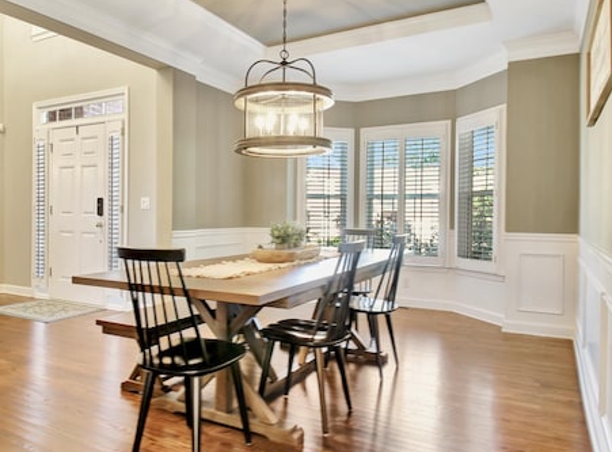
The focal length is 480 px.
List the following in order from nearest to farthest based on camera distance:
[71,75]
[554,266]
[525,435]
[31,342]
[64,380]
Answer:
[525,435]
[64,380]
[31,342]
[554,266]
[71,75]

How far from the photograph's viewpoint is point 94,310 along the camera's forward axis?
5.21 metres

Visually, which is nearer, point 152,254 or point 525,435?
point 152,254

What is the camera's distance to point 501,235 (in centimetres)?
508

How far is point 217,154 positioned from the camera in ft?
18.7

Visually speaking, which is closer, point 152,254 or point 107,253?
point 152,254

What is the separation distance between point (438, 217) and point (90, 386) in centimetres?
424

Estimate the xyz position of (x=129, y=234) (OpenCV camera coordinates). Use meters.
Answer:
(-1.98, 0.09, 5.19)

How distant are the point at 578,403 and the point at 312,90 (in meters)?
2.45

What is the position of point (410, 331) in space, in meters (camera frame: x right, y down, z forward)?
(0.98, 1.01, 4.67)

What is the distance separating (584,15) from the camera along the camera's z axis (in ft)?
12.5

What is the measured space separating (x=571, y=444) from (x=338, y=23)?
3.82 metres

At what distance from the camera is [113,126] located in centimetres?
534

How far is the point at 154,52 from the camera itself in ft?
14.6

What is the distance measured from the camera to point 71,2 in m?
3.53

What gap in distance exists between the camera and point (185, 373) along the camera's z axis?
1.98 metres

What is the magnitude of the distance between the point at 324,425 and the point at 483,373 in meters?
1.56

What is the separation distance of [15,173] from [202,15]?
3673mm

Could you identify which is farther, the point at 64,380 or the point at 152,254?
the point at 64,380

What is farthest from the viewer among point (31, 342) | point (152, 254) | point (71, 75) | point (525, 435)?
point (71, 75)

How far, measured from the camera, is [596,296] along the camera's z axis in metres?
2.65

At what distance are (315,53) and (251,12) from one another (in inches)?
36.5

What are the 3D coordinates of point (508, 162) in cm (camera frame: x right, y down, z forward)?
(191, -61, 479)
